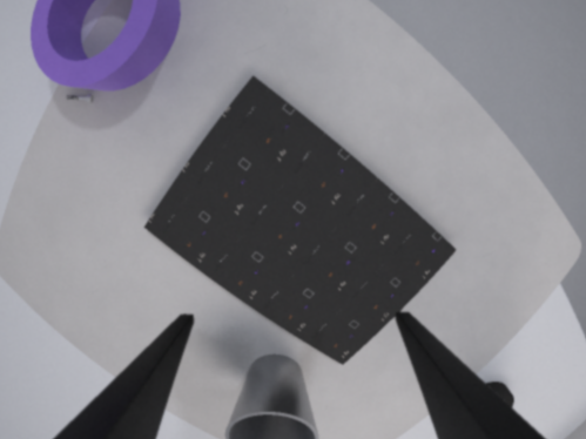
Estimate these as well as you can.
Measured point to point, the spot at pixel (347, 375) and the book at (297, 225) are 16.7 centimeters apart.
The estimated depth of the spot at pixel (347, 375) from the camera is 30.6 centimeters.
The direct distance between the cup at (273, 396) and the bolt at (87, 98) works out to 27.7 centimeters.
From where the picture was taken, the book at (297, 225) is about 24.9 centimeters away.
